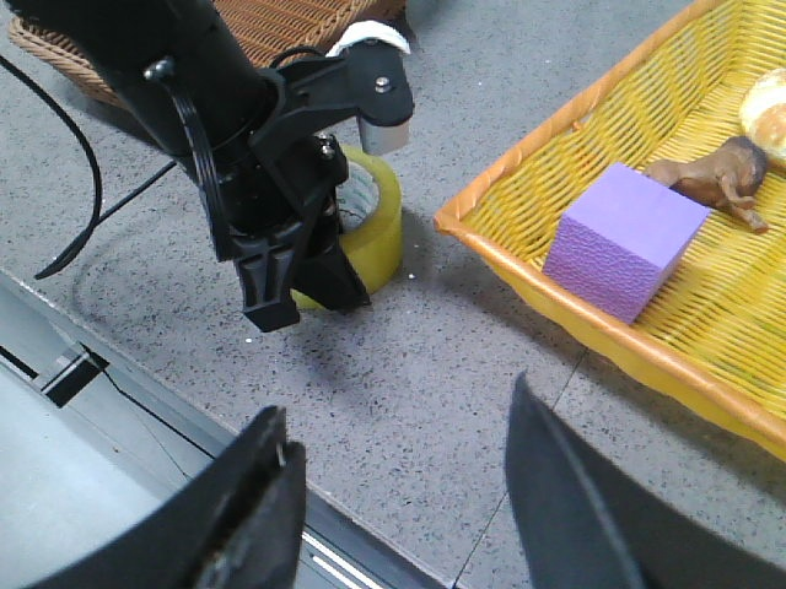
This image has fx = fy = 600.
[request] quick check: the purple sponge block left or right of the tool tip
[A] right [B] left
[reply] [A]
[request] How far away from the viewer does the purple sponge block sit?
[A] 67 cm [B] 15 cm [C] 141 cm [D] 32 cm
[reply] [D]
